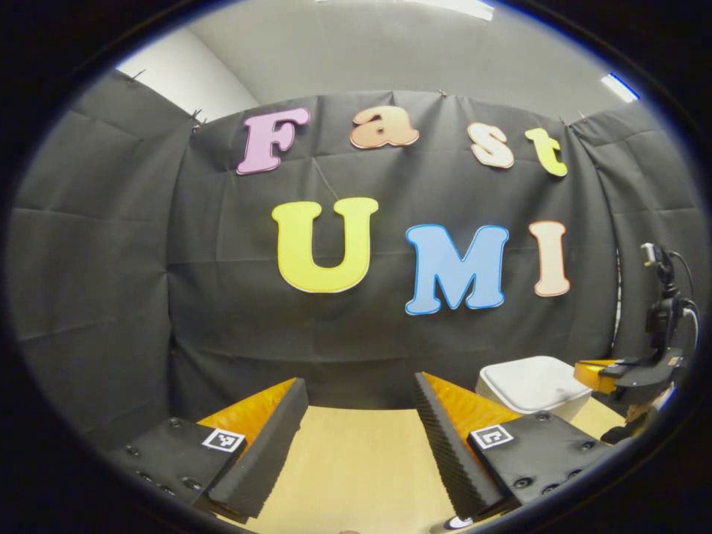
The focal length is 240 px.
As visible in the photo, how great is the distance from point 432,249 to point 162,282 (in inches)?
43.21

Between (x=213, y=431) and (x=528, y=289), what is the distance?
98.9 cm

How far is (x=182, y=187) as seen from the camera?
82.6cm

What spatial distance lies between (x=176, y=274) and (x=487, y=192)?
1297 millimetres

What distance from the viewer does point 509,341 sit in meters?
0.72

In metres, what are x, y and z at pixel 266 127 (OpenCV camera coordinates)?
(-0.401, -0.718, 0.842)

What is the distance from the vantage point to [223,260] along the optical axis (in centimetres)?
79.3

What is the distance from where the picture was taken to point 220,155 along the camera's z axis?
83.6 cm

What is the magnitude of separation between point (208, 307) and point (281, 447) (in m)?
0.88

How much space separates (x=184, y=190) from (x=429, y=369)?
1.32m

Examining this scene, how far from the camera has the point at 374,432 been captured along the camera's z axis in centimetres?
55.6

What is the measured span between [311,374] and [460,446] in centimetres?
79.4

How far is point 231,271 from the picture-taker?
2.589 feet

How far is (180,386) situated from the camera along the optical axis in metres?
0.74

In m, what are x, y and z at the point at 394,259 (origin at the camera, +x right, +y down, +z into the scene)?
(0.126, -0.029, 0.763)

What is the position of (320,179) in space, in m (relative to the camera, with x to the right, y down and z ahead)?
(-0.126, -0.356, 0.795)

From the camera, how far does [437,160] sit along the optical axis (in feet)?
2.54

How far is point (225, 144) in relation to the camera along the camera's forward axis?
33.02 inches
